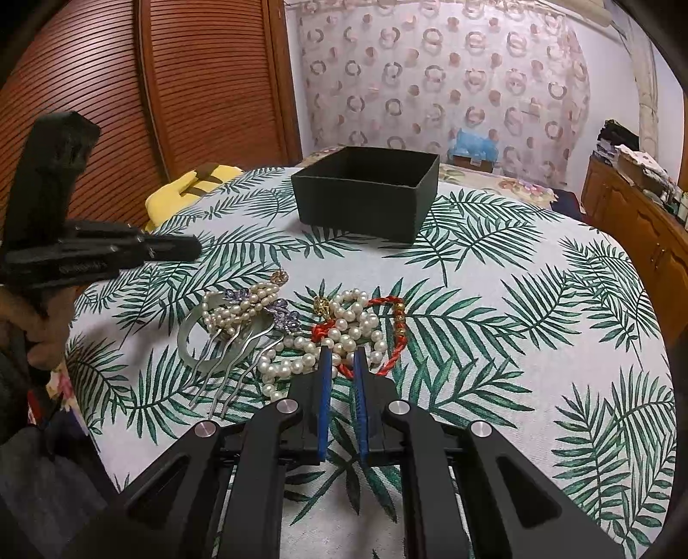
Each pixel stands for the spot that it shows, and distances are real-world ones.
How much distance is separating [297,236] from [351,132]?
215.4 centimetres

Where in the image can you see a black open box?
(368, 191)

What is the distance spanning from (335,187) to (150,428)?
0.247m

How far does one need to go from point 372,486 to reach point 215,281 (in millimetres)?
209

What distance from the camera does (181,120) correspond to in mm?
696

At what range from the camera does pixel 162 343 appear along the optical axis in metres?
0.175

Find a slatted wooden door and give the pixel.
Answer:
[129, 95]

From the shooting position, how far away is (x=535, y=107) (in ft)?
3.822

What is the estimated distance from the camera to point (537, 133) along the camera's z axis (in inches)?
50.62

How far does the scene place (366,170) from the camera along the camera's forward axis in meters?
0.329

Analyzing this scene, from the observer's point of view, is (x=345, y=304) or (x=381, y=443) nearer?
(x=381, y=443)

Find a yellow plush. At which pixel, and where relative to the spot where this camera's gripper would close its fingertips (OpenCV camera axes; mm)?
(189, 185), offset (-455, -346, 515)

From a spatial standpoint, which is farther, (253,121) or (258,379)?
(253,121)

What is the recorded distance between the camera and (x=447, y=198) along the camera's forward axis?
0.305 m

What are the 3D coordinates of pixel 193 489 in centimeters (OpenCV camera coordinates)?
(-3.5, 4.7, 4.1)

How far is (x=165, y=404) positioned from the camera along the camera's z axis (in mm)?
136

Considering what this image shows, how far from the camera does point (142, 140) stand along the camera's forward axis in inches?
24.15

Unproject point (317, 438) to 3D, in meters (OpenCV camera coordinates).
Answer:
(-0.008, 0.043, 0.068)

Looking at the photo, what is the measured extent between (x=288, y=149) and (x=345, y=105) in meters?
0.930

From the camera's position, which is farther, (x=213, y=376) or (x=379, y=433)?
(x=213, y=376)
